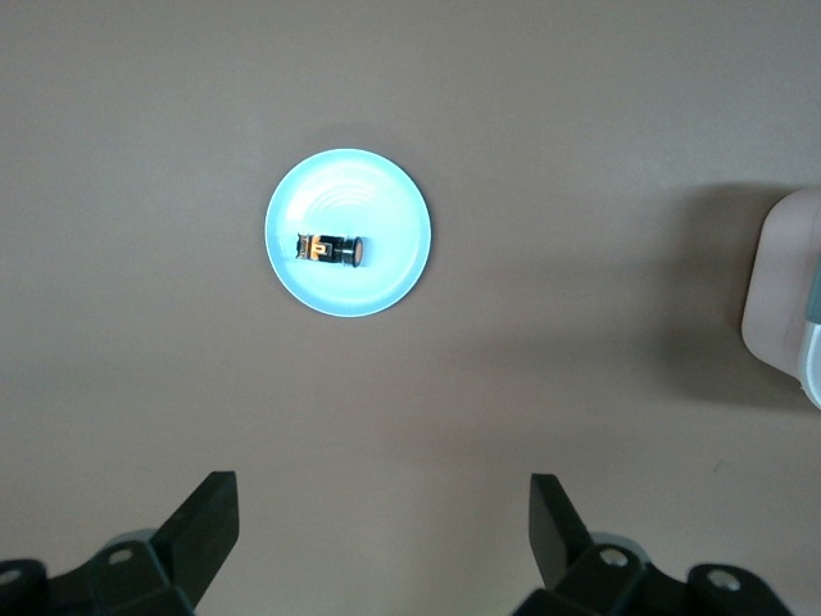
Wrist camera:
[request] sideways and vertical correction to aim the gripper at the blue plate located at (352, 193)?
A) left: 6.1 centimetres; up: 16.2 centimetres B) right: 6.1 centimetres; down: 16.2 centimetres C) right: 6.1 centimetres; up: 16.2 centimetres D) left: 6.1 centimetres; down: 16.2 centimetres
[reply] A
